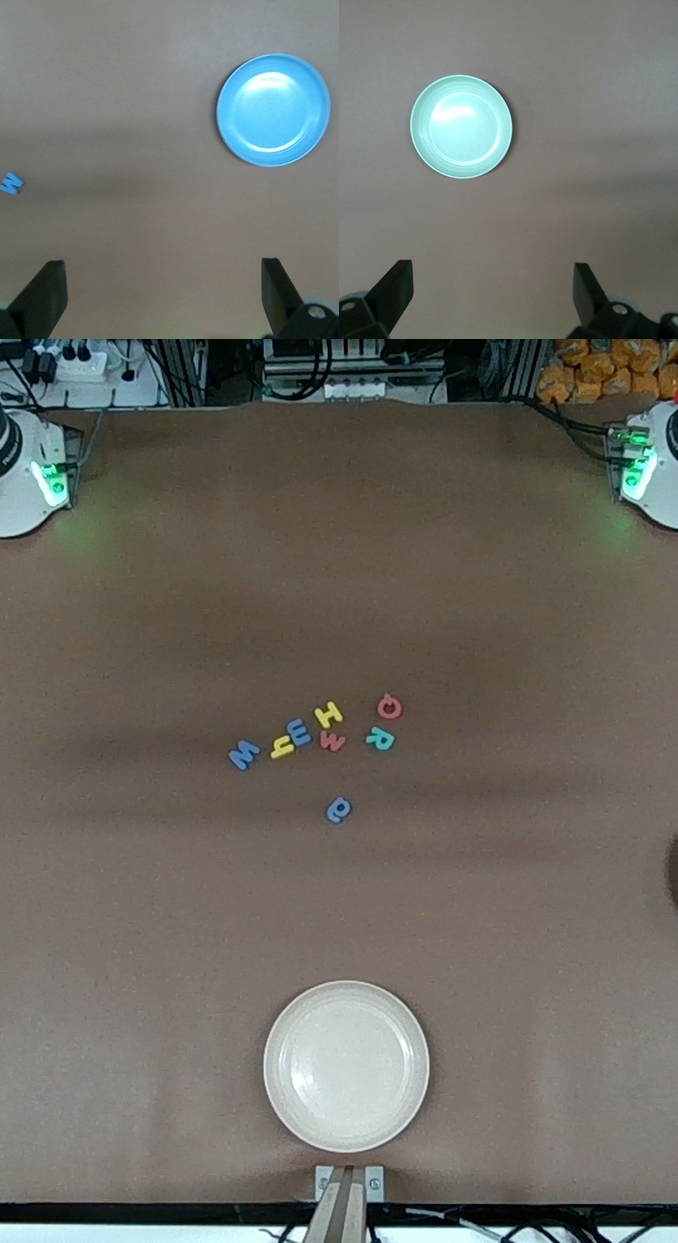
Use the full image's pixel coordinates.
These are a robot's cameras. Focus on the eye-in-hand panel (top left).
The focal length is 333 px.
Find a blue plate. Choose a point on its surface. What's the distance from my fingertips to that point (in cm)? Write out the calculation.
Where the fingertips would meet: at (164, 263), depth: about 16.4 cm
Blue plate: at (275, 110), depth: about 59.7 cm
Forward = object depth - fingertip depth = 59.7 - 16.4 = 43.3 cm
Right of the fingertips: about 17.0 cm
Down from the fingertips: about -11.8 cm
Distance = sqrt(forward^2 + right^2 + down^2) = sqrt(43.3^2 + 17.0^2 + (-11.8)^2) = 48.0 cm
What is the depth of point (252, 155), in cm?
60.4
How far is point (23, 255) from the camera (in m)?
0.640
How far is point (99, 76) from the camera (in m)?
0.583
